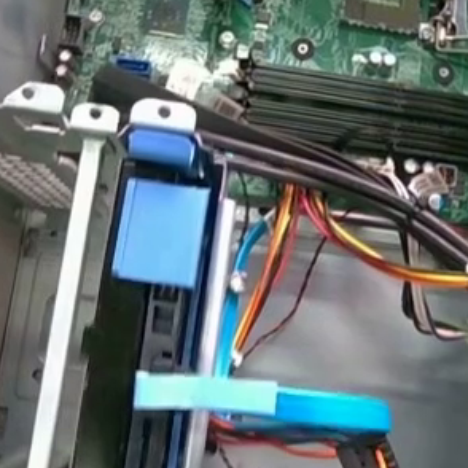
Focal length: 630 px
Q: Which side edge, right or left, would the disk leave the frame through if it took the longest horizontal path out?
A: Right
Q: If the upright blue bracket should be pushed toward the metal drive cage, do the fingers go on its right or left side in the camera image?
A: Right
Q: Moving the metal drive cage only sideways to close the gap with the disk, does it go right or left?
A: Right
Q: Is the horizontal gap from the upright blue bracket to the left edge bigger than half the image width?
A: No
